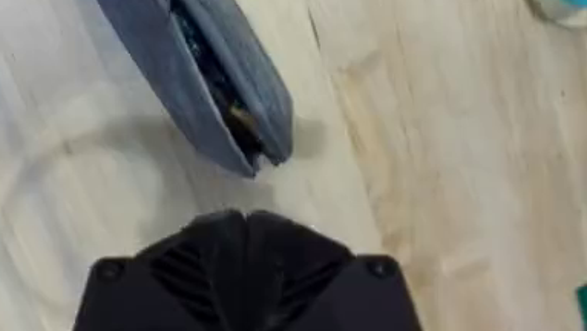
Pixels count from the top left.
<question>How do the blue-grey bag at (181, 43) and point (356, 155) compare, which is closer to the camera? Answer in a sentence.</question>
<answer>Between the blue-grey bag at (181, 43) and point (356, 155), the one that comes first in depth is the blue-grey bag at (181, 43).</answer>
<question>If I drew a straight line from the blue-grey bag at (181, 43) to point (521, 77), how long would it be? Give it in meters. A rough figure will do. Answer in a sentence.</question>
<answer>From the blue-grey bag at (181, 43) to point (521, 77) it is 0.31 meters.</answer>
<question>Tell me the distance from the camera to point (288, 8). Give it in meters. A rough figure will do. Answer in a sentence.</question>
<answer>Seen from the camera, point (288, 8) lies at a depth of 0.44 meters.</answer>
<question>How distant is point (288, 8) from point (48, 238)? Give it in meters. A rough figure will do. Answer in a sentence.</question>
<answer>The distance separating point (48, 238) and point (288, 8) is roughly 0.26 meters.</answer>
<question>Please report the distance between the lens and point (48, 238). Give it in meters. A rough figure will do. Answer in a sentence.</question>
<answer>From where the picture was taken, point (48, 238) is about 0.42 meters away.</answer>
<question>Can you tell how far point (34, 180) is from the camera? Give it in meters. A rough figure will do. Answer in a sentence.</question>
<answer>The photo places point (34, 180) at a depth of 0.41 meters.</answer>
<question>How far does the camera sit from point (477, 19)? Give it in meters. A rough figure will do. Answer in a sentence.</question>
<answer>In camera coordinates, point (477, 19) has a depth of 0.48 meters.</answer>
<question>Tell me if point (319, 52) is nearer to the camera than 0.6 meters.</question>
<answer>yes</answer>
